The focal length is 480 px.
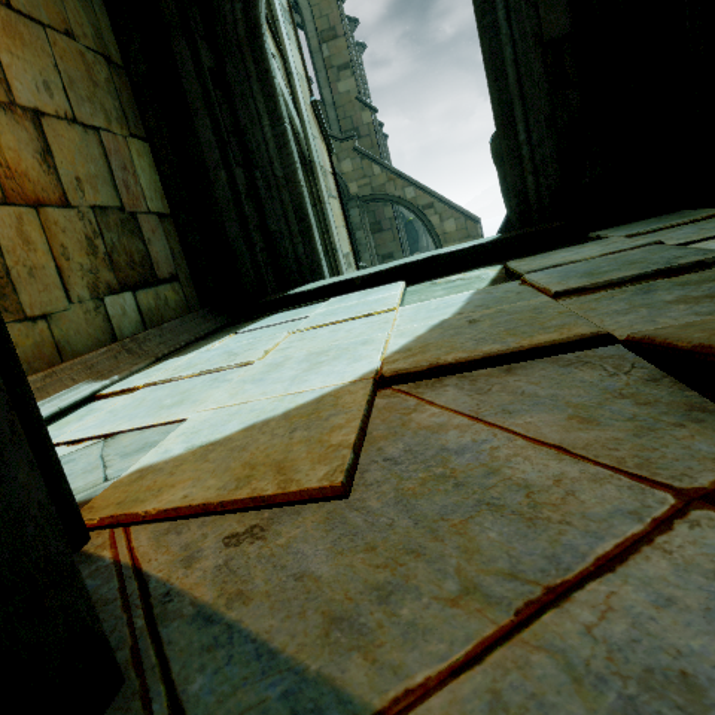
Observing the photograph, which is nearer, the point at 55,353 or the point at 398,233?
the point at 55,353

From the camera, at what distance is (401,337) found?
230 centimetres

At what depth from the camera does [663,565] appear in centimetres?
72

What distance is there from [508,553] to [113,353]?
3.42 m

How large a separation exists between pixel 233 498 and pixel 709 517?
0.92 metres

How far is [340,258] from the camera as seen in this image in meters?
9.81

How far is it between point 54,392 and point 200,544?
236cm

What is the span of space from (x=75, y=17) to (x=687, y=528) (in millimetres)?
5503

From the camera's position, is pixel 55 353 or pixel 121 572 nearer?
pixel 121 572

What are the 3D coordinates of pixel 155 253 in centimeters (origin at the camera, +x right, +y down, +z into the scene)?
(-200, -103, 453)

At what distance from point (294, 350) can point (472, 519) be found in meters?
2.05

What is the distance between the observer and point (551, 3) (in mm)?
4959

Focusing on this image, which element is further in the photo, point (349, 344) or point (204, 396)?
point (349, 344)

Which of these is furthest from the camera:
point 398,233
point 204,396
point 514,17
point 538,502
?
point 398,233

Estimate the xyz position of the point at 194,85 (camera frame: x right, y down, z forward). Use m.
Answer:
(-1.71, -2.84, 4.78)

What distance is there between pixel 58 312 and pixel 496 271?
3.51 meters

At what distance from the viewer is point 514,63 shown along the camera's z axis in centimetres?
515

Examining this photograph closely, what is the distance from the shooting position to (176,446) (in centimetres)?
161

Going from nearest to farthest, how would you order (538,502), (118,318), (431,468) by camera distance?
(538,502)
(431,468)
(118,318)

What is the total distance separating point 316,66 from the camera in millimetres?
26346

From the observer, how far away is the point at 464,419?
4.43 feet

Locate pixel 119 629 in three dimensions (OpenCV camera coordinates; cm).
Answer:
(-42, 48, 82)

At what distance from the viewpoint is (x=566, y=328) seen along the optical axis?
1.78 metres
